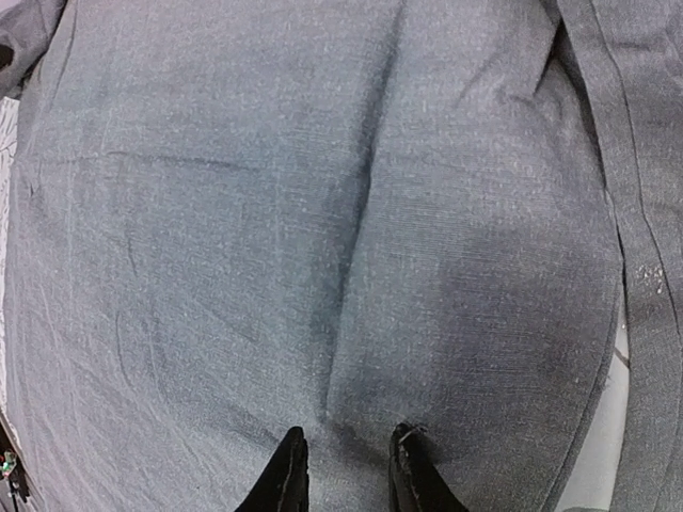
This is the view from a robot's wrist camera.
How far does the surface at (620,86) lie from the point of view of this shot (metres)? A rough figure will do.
0.06 metres
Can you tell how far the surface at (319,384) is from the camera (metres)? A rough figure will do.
0.10 metres
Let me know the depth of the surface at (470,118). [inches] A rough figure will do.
3 inches
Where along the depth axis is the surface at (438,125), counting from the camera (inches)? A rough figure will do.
3 inches
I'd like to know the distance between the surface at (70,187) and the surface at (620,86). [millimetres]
245 millimetres
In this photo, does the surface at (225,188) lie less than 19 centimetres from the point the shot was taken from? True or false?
true
